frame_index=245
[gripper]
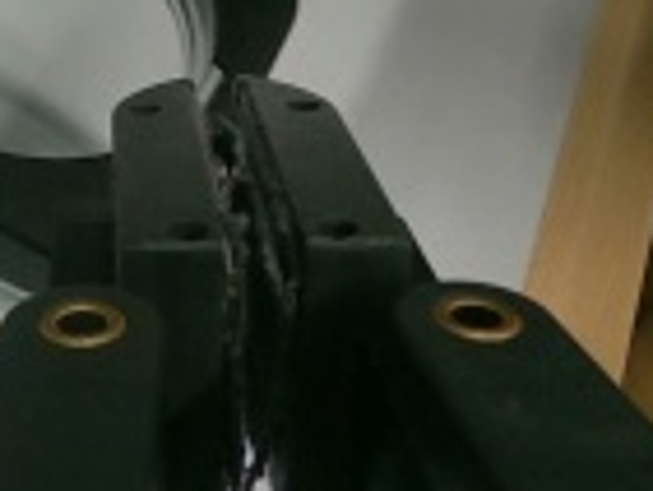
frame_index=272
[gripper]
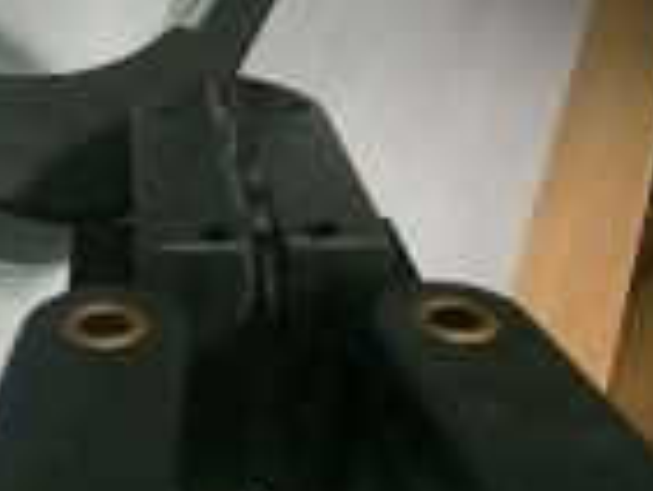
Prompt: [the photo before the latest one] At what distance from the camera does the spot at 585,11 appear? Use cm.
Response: 33.0 centimetres.

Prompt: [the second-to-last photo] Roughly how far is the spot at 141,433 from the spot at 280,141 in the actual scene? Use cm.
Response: 4.2 centimetres.

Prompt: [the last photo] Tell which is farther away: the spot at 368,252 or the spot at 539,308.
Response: The spot at 539,308.

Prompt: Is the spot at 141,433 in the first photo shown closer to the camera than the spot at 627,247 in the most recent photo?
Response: Yes.

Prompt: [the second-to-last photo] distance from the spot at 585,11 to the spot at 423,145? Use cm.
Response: 9.1 centimetres.

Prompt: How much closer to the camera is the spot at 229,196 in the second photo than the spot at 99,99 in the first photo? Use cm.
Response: 14.7 centimetres.

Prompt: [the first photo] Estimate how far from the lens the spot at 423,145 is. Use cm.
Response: 27.5 centimetres.

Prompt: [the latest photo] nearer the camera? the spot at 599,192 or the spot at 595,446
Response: The spot at 595,446.

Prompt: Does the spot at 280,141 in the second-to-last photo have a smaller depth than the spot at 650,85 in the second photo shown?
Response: Yes.

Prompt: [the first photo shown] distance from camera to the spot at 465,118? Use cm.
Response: 28.6 centimetres.

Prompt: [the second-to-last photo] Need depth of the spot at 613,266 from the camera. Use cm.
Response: 29.1 centimetres.

